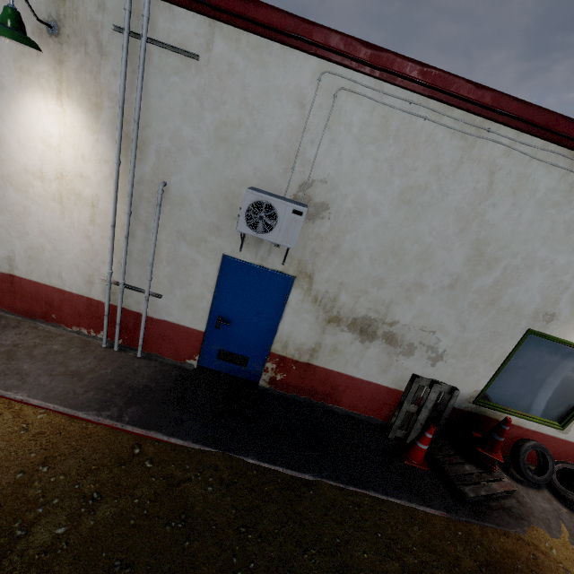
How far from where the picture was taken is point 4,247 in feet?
14.5

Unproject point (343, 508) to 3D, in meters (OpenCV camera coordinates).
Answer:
(0.73, 2.84, 3.68)

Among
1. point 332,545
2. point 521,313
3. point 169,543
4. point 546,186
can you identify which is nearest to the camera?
point 169,543

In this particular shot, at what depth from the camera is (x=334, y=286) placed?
4.31 meters

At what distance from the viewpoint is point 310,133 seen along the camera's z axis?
356 centimetres

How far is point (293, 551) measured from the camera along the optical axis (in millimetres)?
3111

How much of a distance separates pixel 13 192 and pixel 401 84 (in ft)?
17.5

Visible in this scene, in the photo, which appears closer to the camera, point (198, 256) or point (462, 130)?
point (462, 130)

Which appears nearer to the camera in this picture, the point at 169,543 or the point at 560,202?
the point at 169,543

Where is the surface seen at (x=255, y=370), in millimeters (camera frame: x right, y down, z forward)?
(-565, 1488, 5094)

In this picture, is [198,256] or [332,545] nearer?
[332,545]

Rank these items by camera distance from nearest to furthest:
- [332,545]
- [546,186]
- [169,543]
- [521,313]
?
1. [169,543]
2. [332,545]
3. [546,186]
4. [521,313]

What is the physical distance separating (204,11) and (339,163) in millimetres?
2184

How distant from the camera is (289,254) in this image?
13.7ft

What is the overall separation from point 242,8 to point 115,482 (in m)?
5.37

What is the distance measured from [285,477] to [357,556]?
3.68ft

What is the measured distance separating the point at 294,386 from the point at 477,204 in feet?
12.8

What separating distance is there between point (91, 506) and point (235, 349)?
2.57 m

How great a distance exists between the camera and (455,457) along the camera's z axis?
4.83 m

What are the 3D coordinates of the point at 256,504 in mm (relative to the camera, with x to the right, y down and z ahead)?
(-371, 2606, 3439)

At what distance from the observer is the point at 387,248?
405 cm

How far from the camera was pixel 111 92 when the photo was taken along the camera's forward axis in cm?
352

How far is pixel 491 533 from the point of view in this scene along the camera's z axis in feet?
13.1
